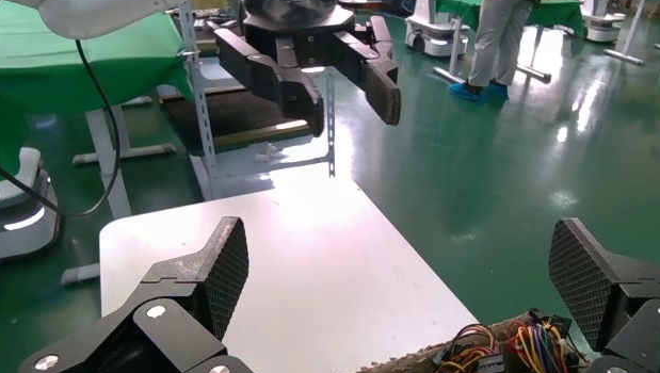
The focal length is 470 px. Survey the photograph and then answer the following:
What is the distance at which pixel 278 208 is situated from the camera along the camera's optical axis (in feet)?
3.343

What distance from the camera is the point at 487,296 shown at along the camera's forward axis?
164.5 cm

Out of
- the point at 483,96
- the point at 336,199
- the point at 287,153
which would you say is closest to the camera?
the point at 336,199

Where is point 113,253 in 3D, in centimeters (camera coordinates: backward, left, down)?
(-92.0, 41.2, 12.9)

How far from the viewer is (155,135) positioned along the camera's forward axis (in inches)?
104.51

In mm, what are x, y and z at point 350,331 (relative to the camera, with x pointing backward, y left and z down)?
(-719, -33, 228)

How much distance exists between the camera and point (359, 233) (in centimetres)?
92.6

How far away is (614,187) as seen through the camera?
224.9 centimetres

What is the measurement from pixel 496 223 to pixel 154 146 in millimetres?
1746

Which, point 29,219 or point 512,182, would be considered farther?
point 512,182

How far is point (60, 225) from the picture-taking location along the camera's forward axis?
6.516ft

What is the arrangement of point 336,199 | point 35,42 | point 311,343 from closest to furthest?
point 311,343
point 336,199
point 35,42

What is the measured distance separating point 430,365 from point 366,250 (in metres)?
0.495

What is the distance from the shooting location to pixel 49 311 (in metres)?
1.589

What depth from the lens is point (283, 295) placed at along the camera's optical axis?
0.797 metres

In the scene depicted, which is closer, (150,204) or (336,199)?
(336,199)

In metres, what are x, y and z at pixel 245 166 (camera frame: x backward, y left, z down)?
(-1.746, 0.305, -0.071)

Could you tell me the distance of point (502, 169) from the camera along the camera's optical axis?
7.812 feet

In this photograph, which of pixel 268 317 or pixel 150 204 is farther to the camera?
pixel 150 204

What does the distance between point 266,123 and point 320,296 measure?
1.140m

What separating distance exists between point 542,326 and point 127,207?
157.7 cm

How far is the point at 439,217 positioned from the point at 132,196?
4.541ft

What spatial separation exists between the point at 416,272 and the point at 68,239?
1.611 metres
